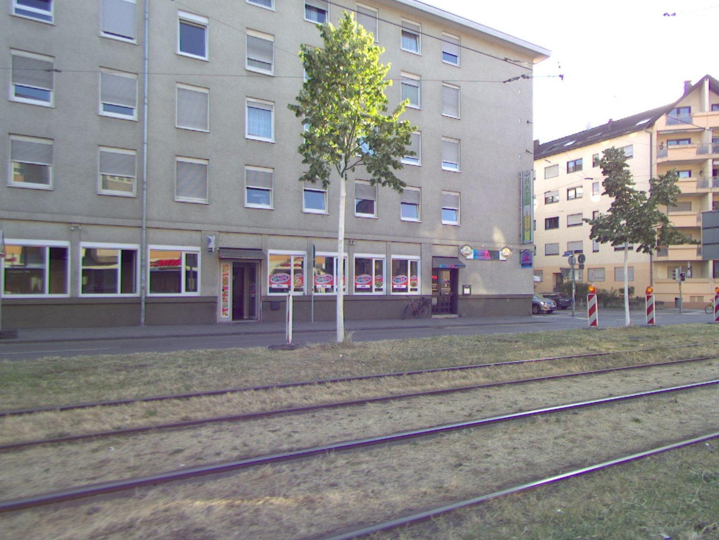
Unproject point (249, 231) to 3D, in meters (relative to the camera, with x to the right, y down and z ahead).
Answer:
(-4.48, -1.51, 20.24)

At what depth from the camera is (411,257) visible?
2402cm

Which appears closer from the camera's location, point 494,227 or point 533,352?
point 533,352

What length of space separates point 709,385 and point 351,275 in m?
16.5

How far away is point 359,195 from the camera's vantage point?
2272cm

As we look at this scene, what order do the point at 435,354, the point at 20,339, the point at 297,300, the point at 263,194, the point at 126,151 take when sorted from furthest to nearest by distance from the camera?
the point at 263,194, the point at 297,300, the point at 126,151, the point at 20,339, the point at 435,354

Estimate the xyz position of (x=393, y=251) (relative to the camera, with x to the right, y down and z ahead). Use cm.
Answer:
(170, -88, 2341)

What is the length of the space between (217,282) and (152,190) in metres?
4.05

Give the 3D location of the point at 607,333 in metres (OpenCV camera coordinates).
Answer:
(7.03, 1.73, 13.24)

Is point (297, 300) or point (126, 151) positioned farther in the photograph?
point (297, 300)

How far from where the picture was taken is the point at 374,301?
2290cm

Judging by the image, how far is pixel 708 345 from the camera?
11.6 m

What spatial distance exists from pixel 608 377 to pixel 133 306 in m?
16.2

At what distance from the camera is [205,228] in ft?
63.7

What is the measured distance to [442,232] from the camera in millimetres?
24789

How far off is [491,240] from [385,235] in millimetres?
6791

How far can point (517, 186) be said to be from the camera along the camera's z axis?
27267 millimetres

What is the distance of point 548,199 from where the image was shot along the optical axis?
52.8m

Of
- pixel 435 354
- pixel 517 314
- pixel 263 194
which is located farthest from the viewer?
pixel 517 314

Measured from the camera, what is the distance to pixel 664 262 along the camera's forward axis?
138 feet

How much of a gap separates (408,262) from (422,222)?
2.04m

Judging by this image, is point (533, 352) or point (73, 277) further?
point (73, 277)

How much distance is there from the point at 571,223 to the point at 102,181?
143 feet
